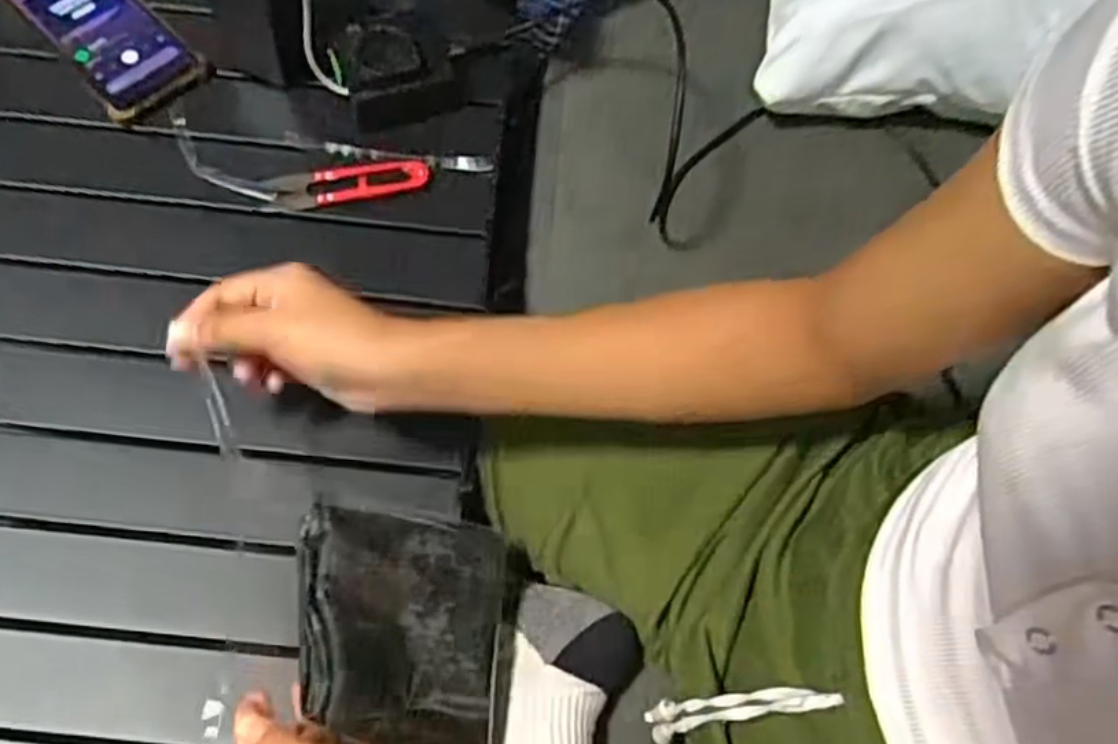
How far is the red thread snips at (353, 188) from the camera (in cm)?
62.0
